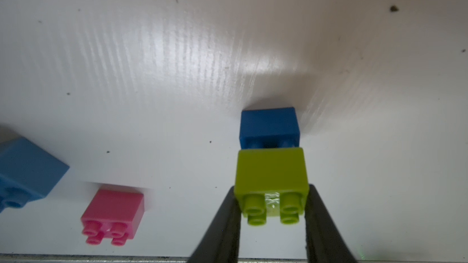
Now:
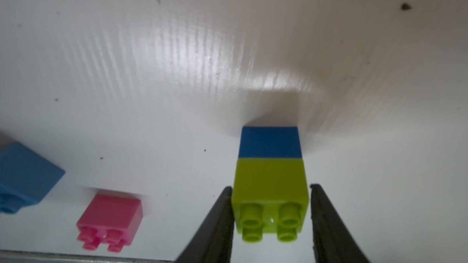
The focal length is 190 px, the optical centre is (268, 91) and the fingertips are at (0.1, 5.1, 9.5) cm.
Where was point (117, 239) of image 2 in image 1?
[122, 231]
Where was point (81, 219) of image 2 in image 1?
[86, 213]
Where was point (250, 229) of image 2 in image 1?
[254, 216]
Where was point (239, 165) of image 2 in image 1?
[240, 156]
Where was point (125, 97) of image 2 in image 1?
[136, 91]
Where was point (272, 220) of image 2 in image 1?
[274, 206]
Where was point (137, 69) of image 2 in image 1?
[151, 63]
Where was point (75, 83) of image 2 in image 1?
[88, 77]
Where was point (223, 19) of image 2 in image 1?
[234, 17]
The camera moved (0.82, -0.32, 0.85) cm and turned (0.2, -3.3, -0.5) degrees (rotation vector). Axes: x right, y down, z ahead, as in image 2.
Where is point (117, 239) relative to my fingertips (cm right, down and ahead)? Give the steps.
Match in image 1: (122, 231)
Lens distortion: small
Corrected for the turn = (122, 231) rotated by (-0.2, 3.3, 0.5) degrees = (137, 225)
Parallax in x = 137 − 117 = 20 px
Pixels from centre = 137 − 268 = -131 px
Depth = (focal length × move right − pixels from centre × move ahead) ÷ parallax = (190 × 0.82 − (-131) × 0.85) ÷ 20 = (155.8 − (-111.35)) ÷ 20 = 267.15 ÷ 20 = 13.4 cm
Right of the camera ≈ -10.7 cm
Down from the camera ≈ 9.8 cm
From the fingertips = (right, down, depth) − fingertips = (-10.7, 9.8, 13.4) − (0.1, 5.1, 9.5) = (-10.8, 4.7, 3.9) cm
Is that point where the fingertips would close? no
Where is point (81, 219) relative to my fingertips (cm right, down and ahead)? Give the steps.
Match in image 1: (86, 213)
Lens distortion: small
Corrected for the turn = (86, 213) rotated by (-0.2, 3.3, 0.5) degrees = (105, 206)
Parallax in x = 105 − 81 = 24 px
Pixels from centre = 105 − 268 = -163 px
Depth = (focal length × move right − pixels from centre × move ahead) ÷ parallax = (190 × 0.82 − (-163) × 0.85) ÷ 24 = (155.8 − (-138.55)) ÷ 24 = 294.35 ÷ 24 = 12.3 cm
Right of the camera ≈ -12.1 cm
Down from the camera ≈ 7.7 cm
From the fingertips = (right, down, depth) − fingertips = (-12.1, 7.7, 12.3) − (0.1, 5.1, 9.5) = (-12.2, 2.6, 2.8) cm
Is that point where the fingertips would close? no
